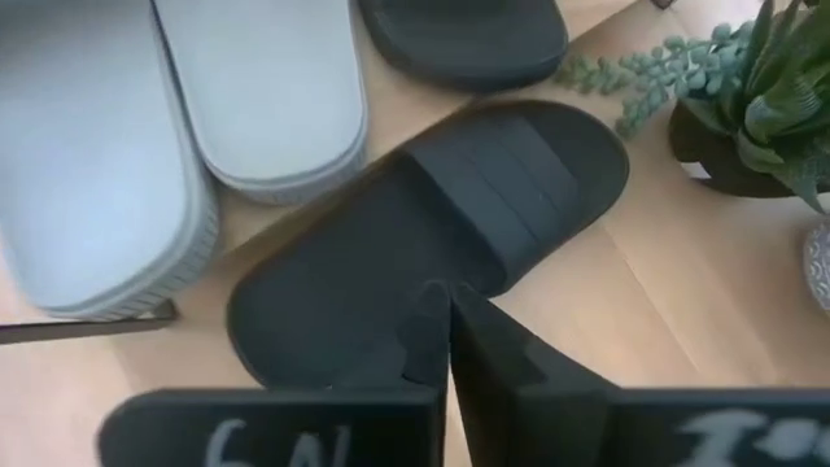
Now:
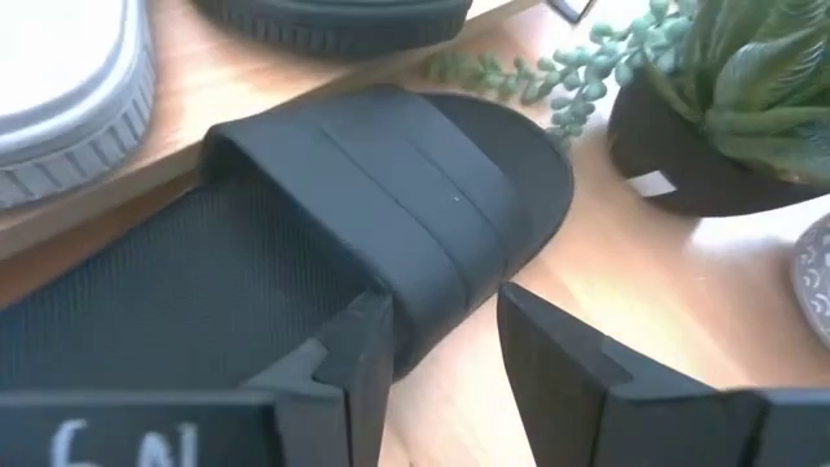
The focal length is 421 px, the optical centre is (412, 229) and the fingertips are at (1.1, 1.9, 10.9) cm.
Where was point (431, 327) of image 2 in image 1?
[516, 270]
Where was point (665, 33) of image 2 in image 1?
[719, 60]
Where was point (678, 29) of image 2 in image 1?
[728, 61]
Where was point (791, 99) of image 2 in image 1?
[798, 128]
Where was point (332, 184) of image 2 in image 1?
[472, 185]
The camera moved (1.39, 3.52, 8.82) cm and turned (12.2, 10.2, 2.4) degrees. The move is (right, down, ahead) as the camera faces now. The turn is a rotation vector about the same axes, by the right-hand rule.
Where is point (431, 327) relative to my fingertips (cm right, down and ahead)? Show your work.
In image 1: (516, 270)
Lens distortion: small
Corrected for the turn = (516, 270) rotated by (-12.2, -10.2, -2.4) degrees = (445, 359)
Disparity in y = 359 - 327 = 32 px
Pixels from centre = 359 - 229 = 130 px
Depth = (focal length * move down - pixels from centre * move ahead) / disparity = (421 * 3.52 - 130 * 8.82) / 32 = (1481.92 - 1146.6) / 32 = 335.32 / 32 = 10.5 cm
Right of the camera = (x - centre x) * depth / focal length = (431 - 412) * 10.5 / 421 = 0.5 cm
Down from the camera = (y - centre y) * depth / focal length = (327 - 229) * 10.5 / 421 = 2.4 cm
From the fingertips = (right, down, depth) - fingertips = (0.5, 2.4, 10.5) - (1.1, 1.9, 10.9) = (-0.6, 0.5, -0.4) cm
Between the fingers? yes
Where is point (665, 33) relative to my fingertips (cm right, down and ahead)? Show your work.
In image 1: (719, 60)
Lens distortion: small
Corrected for the turn = (719, 60) rotated by (-12.2, -10.2, -2.4) degrees = (599, 159)
Disparity in y = 159 - 33 = 126 px
Pixels from centre = 159 - 229 = -70 px
Depth = (focal length * move down - pixels from centre * move ahead) / disparity = (421 * 3.52 - (-70) * 8.82) / 126 = (1481.92 - (-617.4)) / 126 = 2099.32 / 126 = 16.7 cm
Right of the camera ≈ 10.2 cm
Down from the camera ≈ -7.9 cm
From the fingertips = (right, down, depth) - fingertips = (10.2, -7.9, 16.7) - (1.1, 1.9, 10.9) = (9.1, -9.8, 5.8) cm
Between the fingers? no
